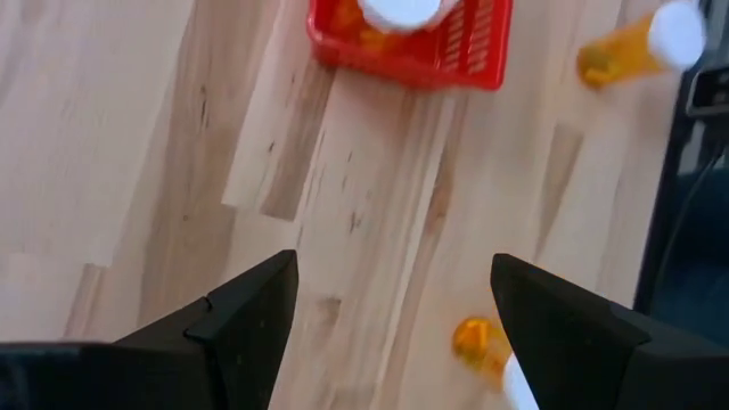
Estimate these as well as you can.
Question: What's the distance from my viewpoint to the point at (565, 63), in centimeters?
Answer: 29.9 cm.

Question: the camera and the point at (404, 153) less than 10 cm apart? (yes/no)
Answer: No.

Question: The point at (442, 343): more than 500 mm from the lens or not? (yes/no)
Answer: No.

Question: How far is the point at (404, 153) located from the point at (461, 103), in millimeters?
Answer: 59 mm.

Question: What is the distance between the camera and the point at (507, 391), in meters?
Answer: 0.211 m.

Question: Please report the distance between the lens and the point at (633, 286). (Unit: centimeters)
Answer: 33.4 cm.

